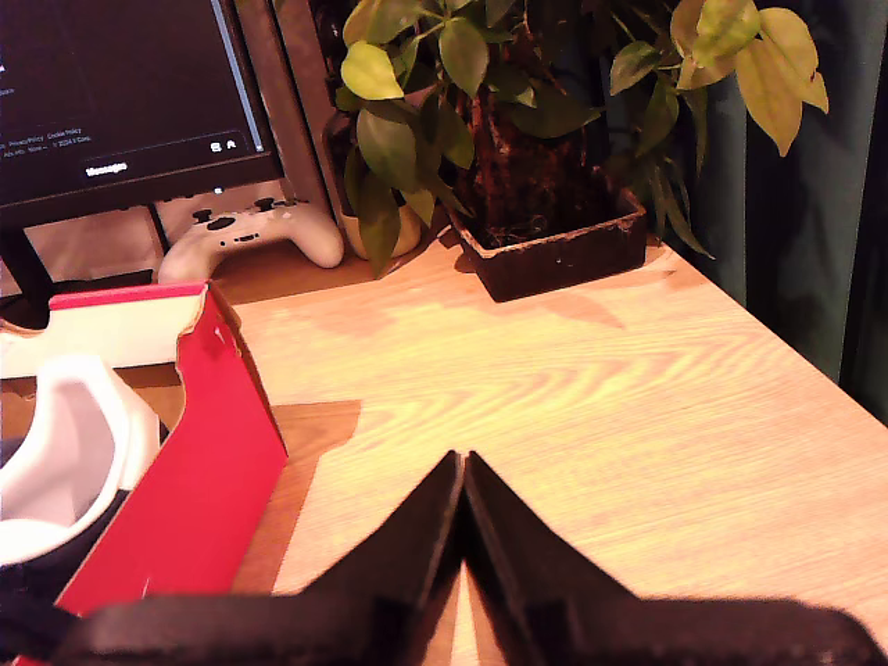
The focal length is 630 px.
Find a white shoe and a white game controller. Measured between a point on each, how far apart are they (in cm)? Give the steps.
White shoe: pixel (90, 444), depth ~ 26.8 cm
White game controller: pixel (192, 260), depth ~ 53.9 cm
Difference across the image ~ 12.9 cm
Depth difference = 53.9 - 26.8 = 27.1 cm
Total distance = sqrt(difference across the image**2 + depth difference**2) = sqrt(12.9**2 + 27.1**2) = 30.0 cm
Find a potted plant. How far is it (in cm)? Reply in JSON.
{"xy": [541, 218], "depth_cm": 50.3}
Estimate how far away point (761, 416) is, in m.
0.31
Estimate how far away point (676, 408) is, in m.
0.33
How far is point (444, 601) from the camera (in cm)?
9.9
